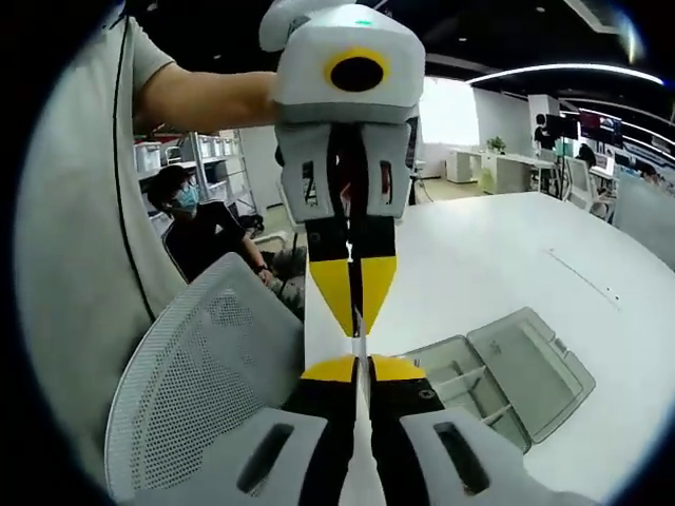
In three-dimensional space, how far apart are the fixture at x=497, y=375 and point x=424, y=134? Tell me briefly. About 488 centimetres apart.
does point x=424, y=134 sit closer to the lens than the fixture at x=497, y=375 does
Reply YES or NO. NO
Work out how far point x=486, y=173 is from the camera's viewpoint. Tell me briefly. It's 329 centimetres away.
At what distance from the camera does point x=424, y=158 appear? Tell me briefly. It's roughly 430 centimetres from the lens.
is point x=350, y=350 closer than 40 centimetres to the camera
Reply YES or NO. YES
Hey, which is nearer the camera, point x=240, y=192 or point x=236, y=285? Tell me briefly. Point x=236, y=285 is closest.
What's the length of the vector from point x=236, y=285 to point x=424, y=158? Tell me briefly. Best guess: 485 centimetres.
